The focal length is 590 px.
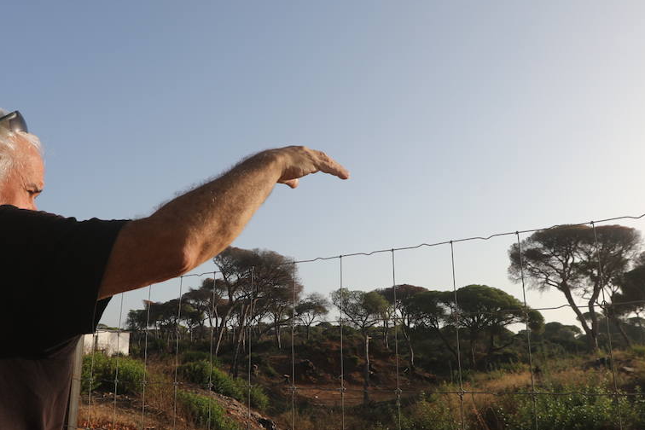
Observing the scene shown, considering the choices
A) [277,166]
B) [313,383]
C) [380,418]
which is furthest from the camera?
[380,418]

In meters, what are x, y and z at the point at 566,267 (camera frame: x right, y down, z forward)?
(1.82, 0.40, 4.53)

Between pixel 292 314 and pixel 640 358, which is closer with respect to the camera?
pixel 292 314

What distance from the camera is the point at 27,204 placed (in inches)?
60.9

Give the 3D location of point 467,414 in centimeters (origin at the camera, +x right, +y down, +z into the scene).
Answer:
(188, 260, 777)

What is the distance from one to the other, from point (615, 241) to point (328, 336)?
2.92 meters

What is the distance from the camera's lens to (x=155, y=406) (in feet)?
31.4

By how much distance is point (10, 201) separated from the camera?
1.48 meters

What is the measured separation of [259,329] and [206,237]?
366 cm

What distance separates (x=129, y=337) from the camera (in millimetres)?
4725

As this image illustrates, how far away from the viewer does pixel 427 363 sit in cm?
720

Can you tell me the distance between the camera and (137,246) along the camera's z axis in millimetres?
1097

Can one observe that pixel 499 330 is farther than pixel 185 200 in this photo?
Yes

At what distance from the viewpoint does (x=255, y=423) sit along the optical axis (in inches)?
464

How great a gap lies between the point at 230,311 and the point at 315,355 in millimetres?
2736

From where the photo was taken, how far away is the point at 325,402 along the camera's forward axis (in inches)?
458

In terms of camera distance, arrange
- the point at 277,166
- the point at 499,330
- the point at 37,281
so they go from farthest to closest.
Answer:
1. the point at 499,330
2. the point at 277,166
3. the point at 37,281

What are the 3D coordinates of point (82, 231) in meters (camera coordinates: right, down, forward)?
(-0.45, 0.03, 1.09)

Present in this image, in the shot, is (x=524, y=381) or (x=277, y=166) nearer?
(x=277, y=166)

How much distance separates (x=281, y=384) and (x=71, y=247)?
4.42m

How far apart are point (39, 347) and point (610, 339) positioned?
2.42 metres

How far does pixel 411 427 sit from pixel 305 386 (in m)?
3.03

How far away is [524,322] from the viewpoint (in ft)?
10.3
